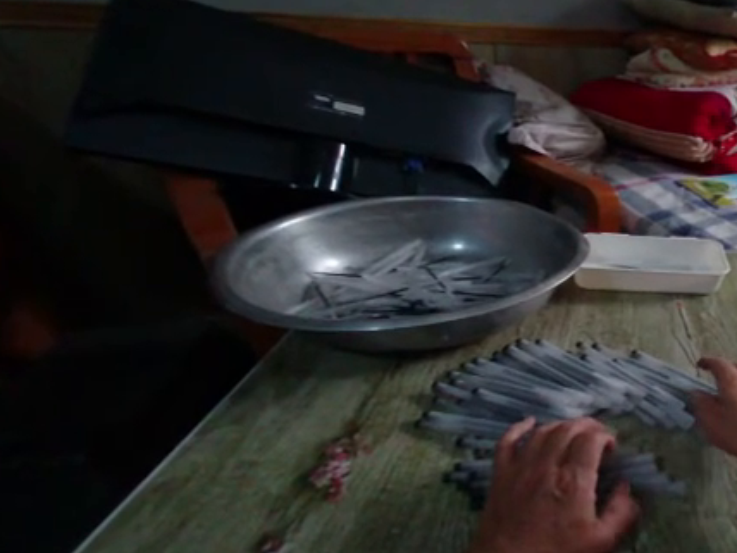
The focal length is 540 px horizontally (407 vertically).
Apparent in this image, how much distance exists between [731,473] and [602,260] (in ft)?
1.53

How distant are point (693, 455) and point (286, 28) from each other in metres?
1.16

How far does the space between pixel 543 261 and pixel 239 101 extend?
2.180 feet

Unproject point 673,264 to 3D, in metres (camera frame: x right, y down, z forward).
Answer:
(0.409, -0.027, 0.703)

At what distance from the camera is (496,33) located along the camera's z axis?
1288mm

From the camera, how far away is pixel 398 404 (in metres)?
0.55

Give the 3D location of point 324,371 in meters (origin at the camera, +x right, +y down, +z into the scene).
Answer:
(-0.037, 0.126, 0.619)

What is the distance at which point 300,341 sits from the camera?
2.201 feet

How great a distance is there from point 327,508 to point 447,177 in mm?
860

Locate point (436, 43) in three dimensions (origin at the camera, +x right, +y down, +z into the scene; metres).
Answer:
(0.141, -0.682, 1.286)

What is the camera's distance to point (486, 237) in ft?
2.28

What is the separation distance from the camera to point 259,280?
0.71m

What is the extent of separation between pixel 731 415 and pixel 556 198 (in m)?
1.05

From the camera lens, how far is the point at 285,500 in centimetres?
47.2

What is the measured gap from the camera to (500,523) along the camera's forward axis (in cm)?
34.3

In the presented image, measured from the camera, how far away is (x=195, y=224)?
962mm

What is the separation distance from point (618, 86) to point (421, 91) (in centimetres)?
51.0

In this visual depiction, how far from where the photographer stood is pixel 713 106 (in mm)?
1011
